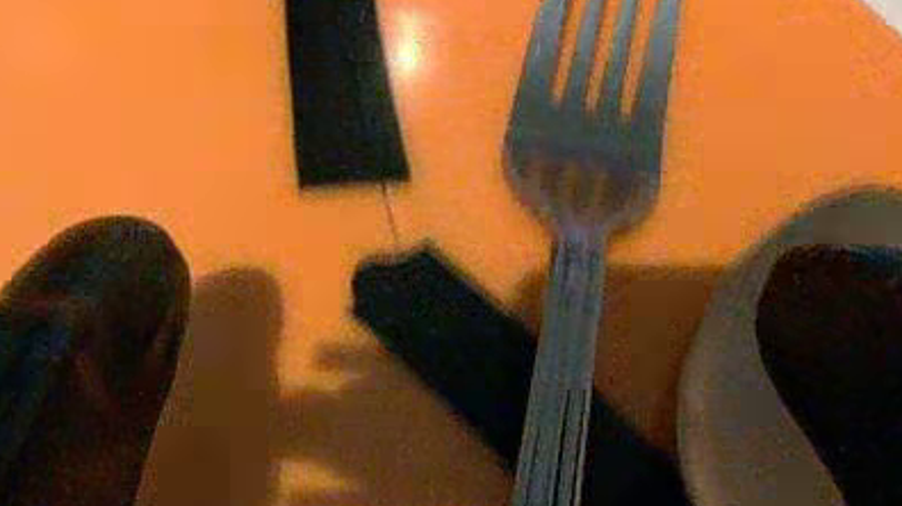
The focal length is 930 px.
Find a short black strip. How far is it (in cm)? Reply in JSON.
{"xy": [338, 28], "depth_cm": 14.5}
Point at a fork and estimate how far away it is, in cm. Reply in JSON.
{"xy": [575, 347], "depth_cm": 11.3}
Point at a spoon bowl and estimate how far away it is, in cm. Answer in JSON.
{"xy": [780, 415], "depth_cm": 10.2}
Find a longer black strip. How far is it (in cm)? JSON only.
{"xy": [470, 347], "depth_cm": 11.7}
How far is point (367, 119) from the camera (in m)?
0.137
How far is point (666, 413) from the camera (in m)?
0.110
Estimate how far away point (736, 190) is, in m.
0.127
